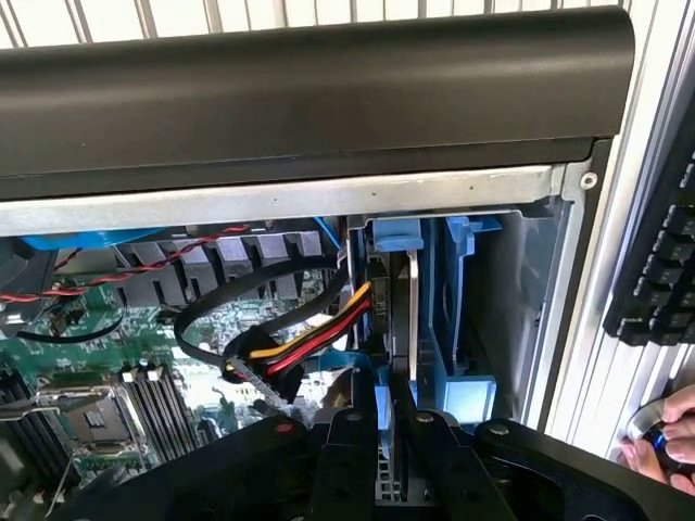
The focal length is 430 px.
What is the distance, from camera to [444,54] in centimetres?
10.8

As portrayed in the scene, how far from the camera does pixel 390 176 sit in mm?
123

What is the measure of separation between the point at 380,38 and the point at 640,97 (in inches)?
10.14

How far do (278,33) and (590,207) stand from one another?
102 mm

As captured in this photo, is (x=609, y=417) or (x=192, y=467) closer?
(x=192, y=467)

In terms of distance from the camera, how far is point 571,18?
109mm

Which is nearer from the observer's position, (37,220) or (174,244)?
(37,220)

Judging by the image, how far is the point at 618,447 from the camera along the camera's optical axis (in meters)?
0.443

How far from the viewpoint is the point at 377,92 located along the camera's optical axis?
11.0cm

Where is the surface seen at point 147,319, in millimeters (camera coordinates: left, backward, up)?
(157, -333, -43)

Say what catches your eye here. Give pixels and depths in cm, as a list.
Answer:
- blue drive cage (443,315): 21.1 cm
- keyboard (662,271): 29.8 cm
- disk (414,315): 16.9 cm

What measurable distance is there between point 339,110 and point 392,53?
19mm

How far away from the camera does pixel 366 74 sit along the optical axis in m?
0.109

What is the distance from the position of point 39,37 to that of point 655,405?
1.898 ft

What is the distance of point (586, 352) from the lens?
383 mm

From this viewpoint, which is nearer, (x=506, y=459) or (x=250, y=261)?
(x=506, y=459)

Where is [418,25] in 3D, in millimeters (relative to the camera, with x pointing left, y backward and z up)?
(-19, -110, 63)

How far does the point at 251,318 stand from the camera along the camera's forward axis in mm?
333
